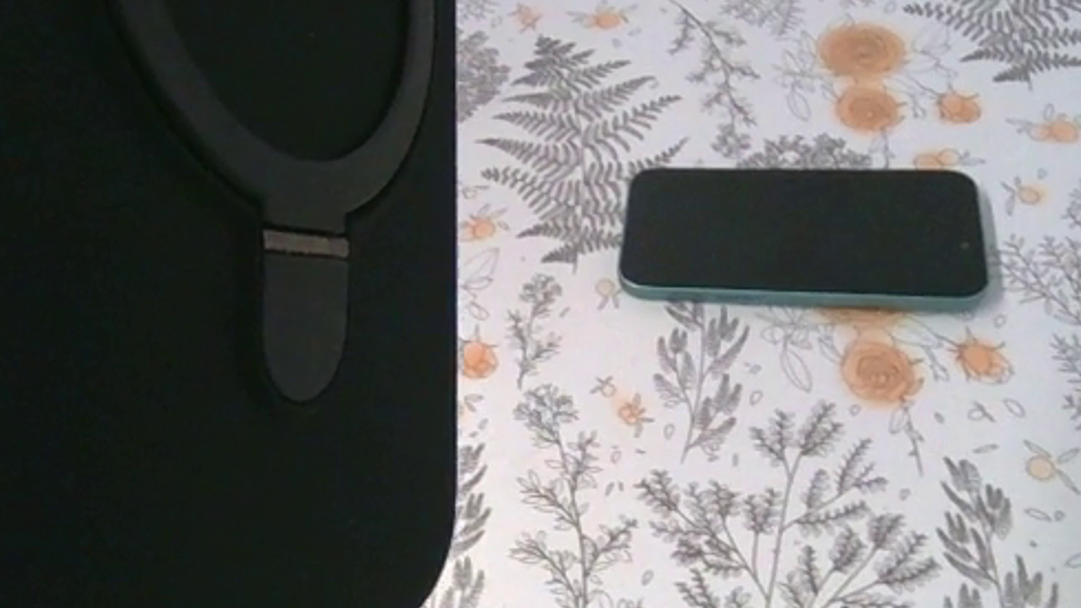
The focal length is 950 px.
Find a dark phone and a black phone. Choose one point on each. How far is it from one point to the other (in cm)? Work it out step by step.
Dark phone: at (144, 14), depth ≈ 7.2 cm
Black phone: at (801, 239), depth ≈ 40.3 cm
Offset across the image ≈ 17.4 cm
Depth offset = 40.3 - 7.2 = 33.1 cm
Total distance = √(offset across the image² + depth offset²) = √(17.4² + 33.1²) = 37.4 cm
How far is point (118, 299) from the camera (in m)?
0.072
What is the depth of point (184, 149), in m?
0.077
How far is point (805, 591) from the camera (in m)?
0.332
